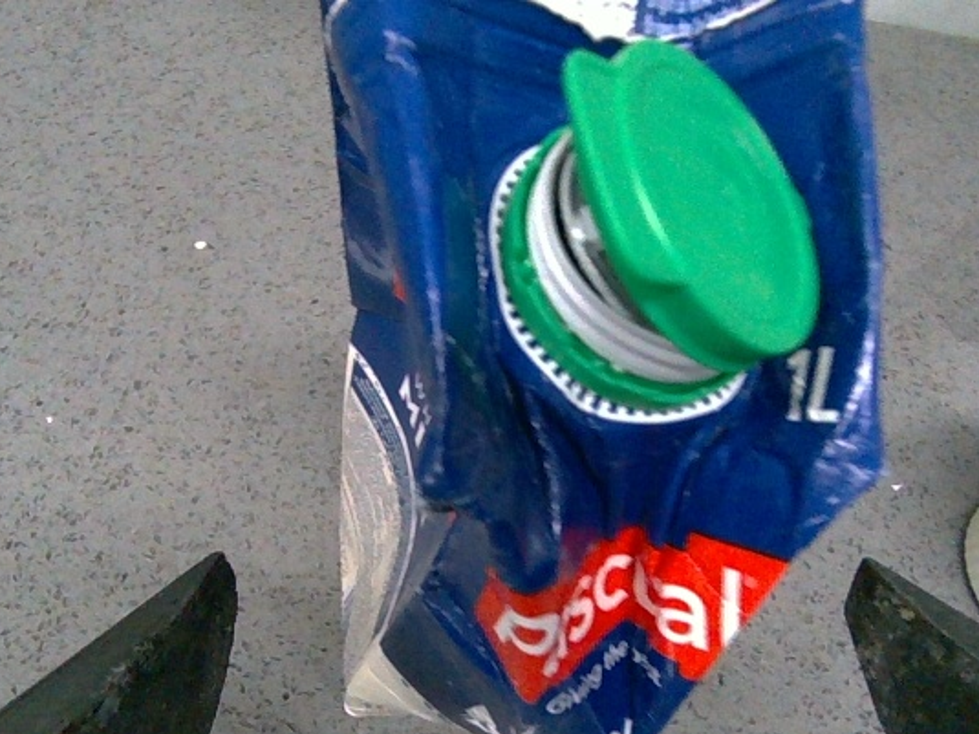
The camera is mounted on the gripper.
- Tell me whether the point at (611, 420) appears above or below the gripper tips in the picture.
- Above.
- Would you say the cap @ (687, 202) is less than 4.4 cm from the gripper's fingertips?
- no
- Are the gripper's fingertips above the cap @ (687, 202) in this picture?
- No.
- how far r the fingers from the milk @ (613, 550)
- Roughly 16 mm.
